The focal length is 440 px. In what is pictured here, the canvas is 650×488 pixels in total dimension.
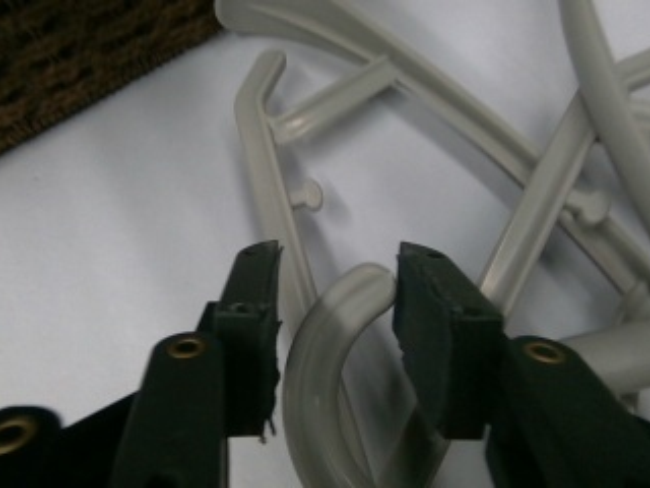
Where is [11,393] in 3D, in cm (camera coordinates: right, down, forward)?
(-10.2, 4.9, 13.6)

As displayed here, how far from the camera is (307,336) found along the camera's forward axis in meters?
0.081

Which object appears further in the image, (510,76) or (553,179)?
(510,76)

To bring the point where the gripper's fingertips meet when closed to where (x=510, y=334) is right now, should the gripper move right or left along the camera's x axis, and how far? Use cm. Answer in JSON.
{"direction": "right", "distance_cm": 5.1}

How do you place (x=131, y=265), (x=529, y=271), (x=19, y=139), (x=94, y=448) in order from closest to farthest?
(x=94, y=448) < (x=529, y=271) < (x=131, y=265) < (x=19, y=139)

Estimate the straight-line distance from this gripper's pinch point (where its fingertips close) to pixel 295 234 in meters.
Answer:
0.026

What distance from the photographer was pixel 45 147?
6.84 inches

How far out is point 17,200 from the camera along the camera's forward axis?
0.166m

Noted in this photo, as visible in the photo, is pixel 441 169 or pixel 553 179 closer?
pixel 553 179

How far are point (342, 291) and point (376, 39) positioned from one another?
10.7cm

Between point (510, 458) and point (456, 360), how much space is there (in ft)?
0.049

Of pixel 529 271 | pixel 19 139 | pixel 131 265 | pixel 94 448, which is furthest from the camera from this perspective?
pixel 19 139

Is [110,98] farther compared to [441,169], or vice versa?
[110,98]

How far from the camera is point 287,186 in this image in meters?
0.153

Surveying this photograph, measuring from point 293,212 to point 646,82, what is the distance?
0.396ft

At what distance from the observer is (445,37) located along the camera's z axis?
0.564 ft

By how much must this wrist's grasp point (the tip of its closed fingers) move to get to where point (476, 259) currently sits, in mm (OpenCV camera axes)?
(45, -2, 24)

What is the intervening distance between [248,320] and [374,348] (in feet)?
0.225

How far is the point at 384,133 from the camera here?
158 mm

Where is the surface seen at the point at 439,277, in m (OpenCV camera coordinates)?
(0.021, 0.006, 0.083)

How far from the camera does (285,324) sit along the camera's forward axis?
116mm

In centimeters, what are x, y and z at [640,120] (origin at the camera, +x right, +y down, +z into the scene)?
(8.1, -3.2, 12.0)

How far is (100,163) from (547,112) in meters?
0.164

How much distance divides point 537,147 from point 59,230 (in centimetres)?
16.7

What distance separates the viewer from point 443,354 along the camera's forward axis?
0.073m

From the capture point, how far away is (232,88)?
17.4 centimetres

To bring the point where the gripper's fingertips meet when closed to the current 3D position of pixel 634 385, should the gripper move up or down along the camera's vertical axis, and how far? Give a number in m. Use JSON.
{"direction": "down", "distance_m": 0.019}
